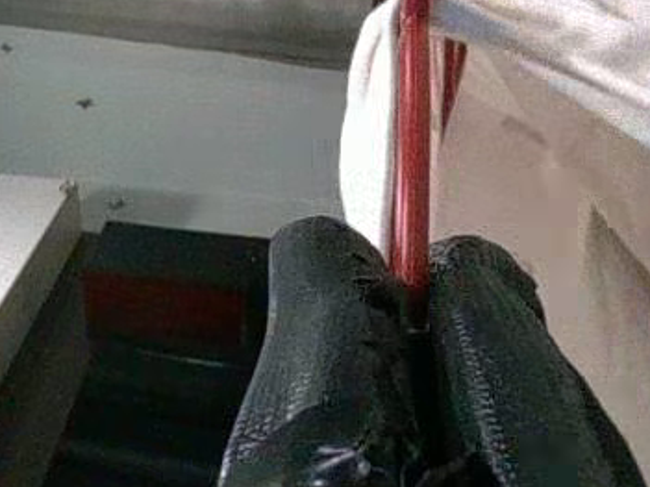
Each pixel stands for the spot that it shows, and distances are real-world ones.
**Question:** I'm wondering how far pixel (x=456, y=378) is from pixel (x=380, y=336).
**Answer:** Roughly 0.008 meters

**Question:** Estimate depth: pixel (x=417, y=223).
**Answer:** Roughly 0.089 meters

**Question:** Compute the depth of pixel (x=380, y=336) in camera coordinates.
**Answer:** Roughly 0.071 meters

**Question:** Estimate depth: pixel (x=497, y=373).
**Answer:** Roughly 0.066 meters

